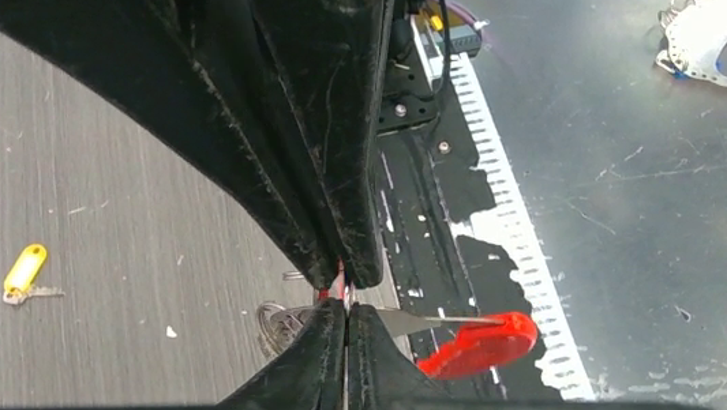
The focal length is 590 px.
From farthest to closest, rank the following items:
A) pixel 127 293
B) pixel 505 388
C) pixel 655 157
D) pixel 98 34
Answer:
pixel 655 157 → pixel 127 293 → pixel 505 388 → pixel 98 34

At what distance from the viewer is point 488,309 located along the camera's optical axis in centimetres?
48.2

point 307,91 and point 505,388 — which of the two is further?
point 505,388

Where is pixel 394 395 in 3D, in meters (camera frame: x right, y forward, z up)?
(0.005, 0.085, -0.028)

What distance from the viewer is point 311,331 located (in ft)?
0.39

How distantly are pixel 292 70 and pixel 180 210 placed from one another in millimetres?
480

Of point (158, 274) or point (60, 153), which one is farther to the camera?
point (60, 153)

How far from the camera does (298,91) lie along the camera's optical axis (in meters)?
0.08

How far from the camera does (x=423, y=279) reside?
497 millimetres

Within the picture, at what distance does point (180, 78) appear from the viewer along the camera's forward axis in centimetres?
7.9

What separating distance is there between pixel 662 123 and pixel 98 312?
0.53 metres

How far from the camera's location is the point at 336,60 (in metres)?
0.08

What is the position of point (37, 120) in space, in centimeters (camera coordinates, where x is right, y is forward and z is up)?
(-32.5, 58.3, 8.4)

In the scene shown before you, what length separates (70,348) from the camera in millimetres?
480

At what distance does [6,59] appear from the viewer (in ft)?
2.03

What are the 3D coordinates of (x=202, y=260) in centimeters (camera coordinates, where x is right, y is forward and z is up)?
(-14.1, 51.2, -4.9)

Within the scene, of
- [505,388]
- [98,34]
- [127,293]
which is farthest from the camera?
[127,293]

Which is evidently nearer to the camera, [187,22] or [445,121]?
[187,22]

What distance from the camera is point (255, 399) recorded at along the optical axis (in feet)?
0.27

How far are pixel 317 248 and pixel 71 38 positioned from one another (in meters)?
0.06

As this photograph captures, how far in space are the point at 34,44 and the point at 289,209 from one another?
0.05 m
